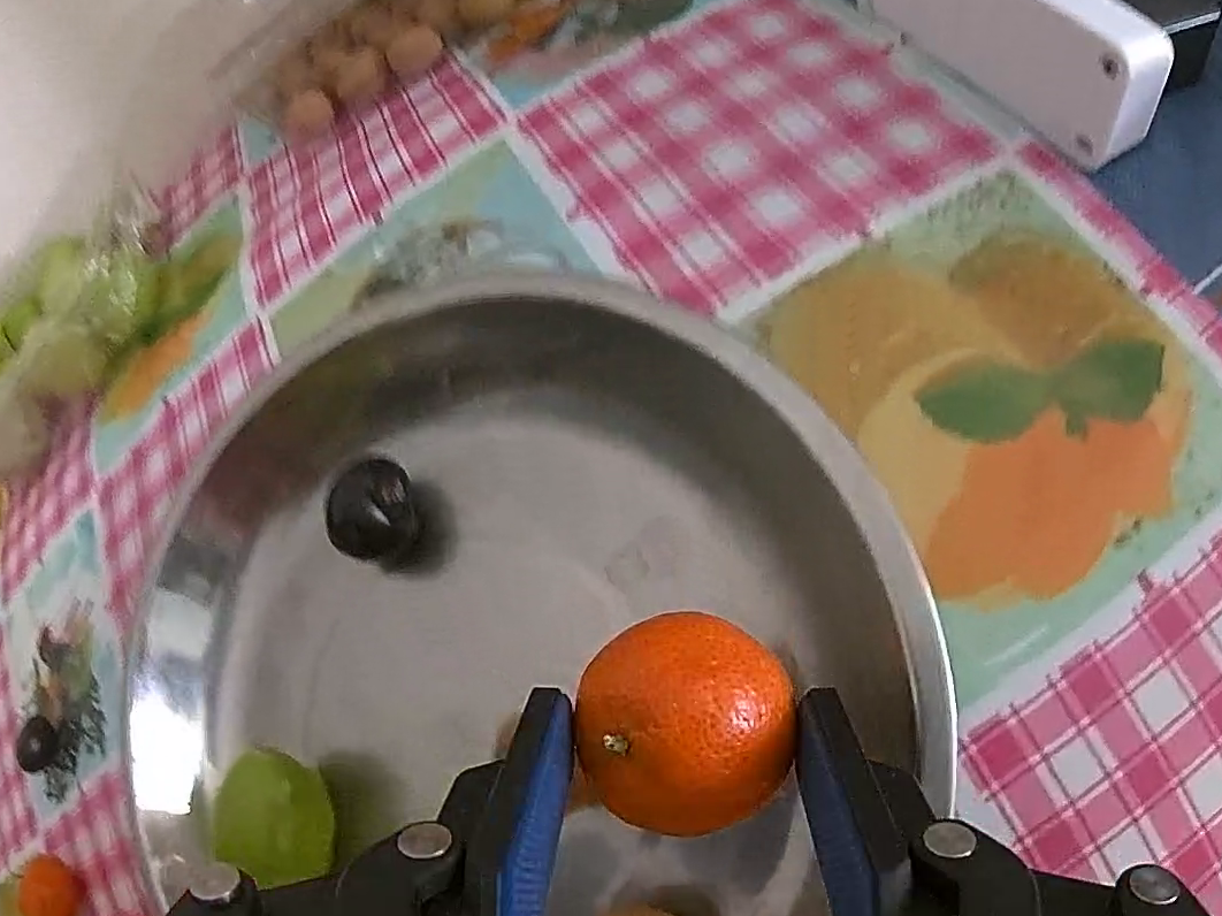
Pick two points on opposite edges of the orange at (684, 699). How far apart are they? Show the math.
Actual span ~ 3.9 cm
Edge pixels: (684, 612), (684, 836)
Span in pixels = 836 - 612 = 224 px
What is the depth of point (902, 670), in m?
0.120
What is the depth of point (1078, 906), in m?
0.066
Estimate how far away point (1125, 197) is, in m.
0.164
